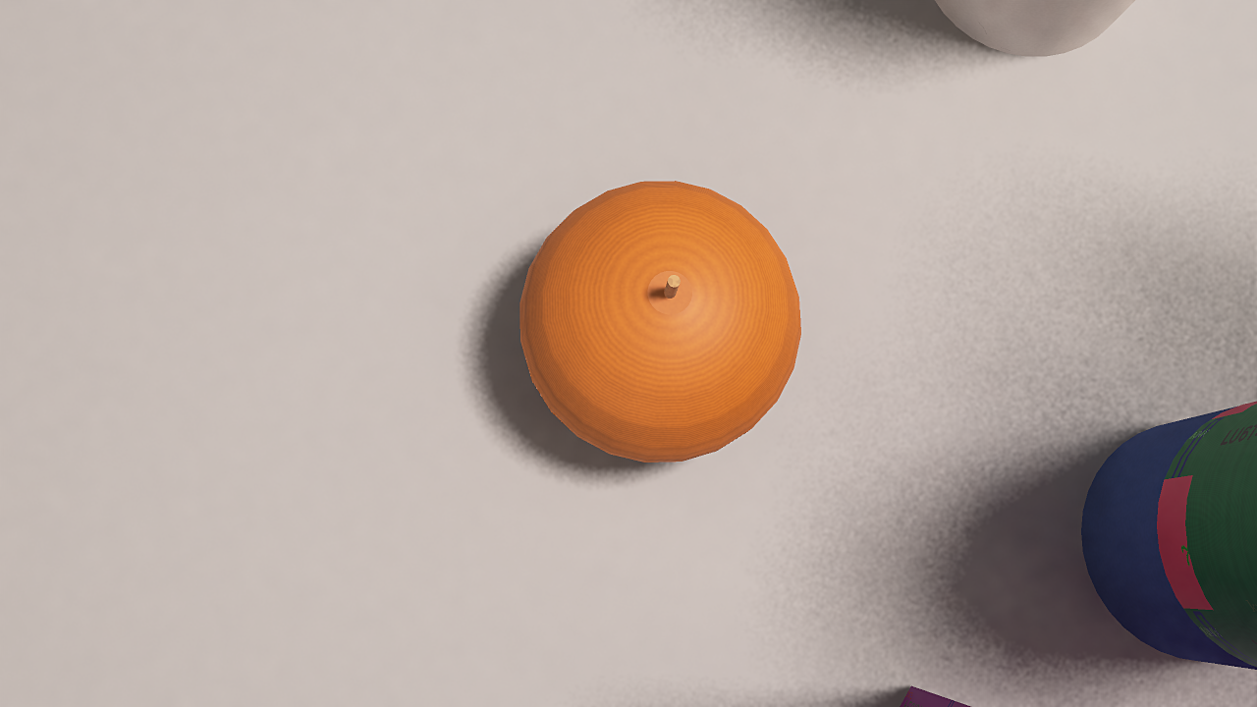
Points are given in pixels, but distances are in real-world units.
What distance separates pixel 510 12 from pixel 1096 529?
200 mm

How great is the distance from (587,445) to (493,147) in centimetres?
8.2

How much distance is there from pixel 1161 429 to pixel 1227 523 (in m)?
0.062

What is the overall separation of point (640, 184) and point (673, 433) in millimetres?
57

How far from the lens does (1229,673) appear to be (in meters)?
0.297

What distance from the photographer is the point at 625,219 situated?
254mm

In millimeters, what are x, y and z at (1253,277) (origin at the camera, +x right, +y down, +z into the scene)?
(165, -20, 316)

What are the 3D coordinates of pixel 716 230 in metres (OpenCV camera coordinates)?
(0.019, -0.026, 0.254)

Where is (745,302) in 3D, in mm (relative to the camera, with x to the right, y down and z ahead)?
(25, -11, 250)

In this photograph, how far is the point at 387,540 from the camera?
29.3cm

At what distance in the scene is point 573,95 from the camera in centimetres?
31.6

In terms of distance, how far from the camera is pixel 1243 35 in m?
0.328

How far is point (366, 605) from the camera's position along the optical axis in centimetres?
29.1

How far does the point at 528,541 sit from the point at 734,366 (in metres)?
0.078

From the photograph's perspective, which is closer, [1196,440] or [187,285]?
[1196,440]

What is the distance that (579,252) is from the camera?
254mm

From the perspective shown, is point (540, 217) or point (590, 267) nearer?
point (590, 267)

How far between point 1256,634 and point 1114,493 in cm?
5.5

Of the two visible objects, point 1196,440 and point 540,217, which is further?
point 540,217

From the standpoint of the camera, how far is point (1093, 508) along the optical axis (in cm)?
29.7

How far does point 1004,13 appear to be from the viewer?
0.307 metres
